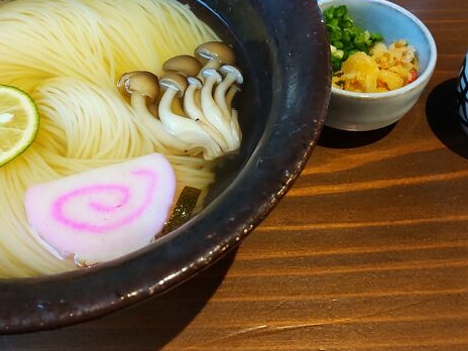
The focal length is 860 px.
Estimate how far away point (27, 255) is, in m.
0.313
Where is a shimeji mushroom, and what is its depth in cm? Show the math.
Pixel: (190, 94)
Edges: (178, 56), (223, 151)
Span in pixels = √((223 − 178)² + (151 − 56)²) = 105 px
Real span ≈ 4.3 cm
Distance from the camera = focal length × real span / span in pixels = 860 × 4.3 / 105 = 35.2 cm
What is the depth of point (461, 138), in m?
0.370
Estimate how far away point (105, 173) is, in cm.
32.4
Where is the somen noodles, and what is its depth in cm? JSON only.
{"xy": [65, 100], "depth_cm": 35.7}
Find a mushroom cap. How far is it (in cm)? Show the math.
Pixel: (139, 84)
Edges: (118, 80), (158, 89)
Span in pixels = √((158 − 118)² + (89 − 80)²) = 41 px
Real span ≈ 1.7 cm
Distance from the camera = focal length × real span / span in pixels = 860 × 1.7 / 41 = 35.7 cm
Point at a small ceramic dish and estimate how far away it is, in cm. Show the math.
Pixel: (391, 31)
Edges: (369, 129), (392, 3)
Span in pixels = √((392 − 369)² + (129 − 3)²) = 128 px
Real span ≈ 5.4 cm
Distance from the camera = focal length × real span / span in pixels = 860 × 5.4 / 128 = 36.3 cm
